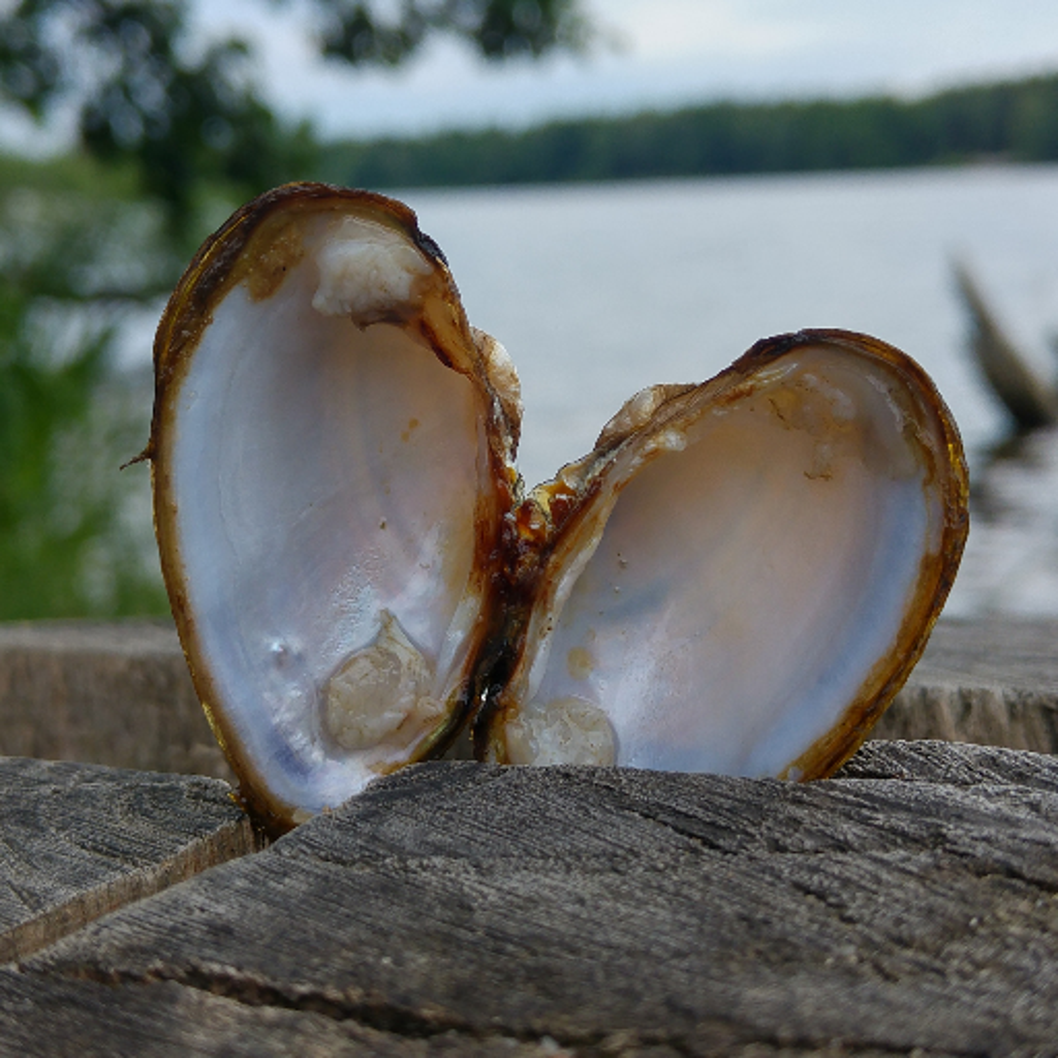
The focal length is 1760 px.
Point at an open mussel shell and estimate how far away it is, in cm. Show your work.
Location: (507, 587)
Edges: (153, 463), (941, 600)
Size in the image = sqrt((941 - 153)**2 + (600 - 463)**2) = 800 px
Actual size ~ 8.0 cm
Depth = focal length * actual size / size in the image = 1760 * 8.0 / 800 = 17.6 cm
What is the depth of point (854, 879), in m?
0.139
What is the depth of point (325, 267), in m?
0.172
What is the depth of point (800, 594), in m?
0.179
